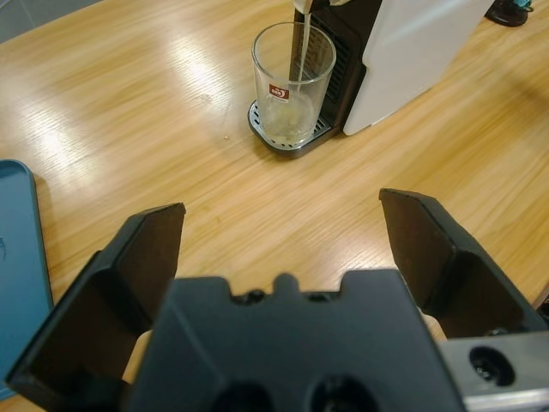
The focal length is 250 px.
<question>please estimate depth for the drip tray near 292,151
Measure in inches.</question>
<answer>11.3</answer>
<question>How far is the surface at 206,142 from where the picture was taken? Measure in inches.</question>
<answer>12.1</answer>
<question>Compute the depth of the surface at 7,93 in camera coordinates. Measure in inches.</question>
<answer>12.3</answer>
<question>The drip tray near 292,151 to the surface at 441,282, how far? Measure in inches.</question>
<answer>9.2</answer>
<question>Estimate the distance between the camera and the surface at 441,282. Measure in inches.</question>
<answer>3.1</answer>
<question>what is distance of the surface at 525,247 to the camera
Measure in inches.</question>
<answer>11.3</answer>
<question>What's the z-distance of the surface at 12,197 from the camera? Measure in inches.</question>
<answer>10.4</answer>
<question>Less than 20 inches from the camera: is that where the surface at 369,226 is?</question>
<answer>Yes.</answer>
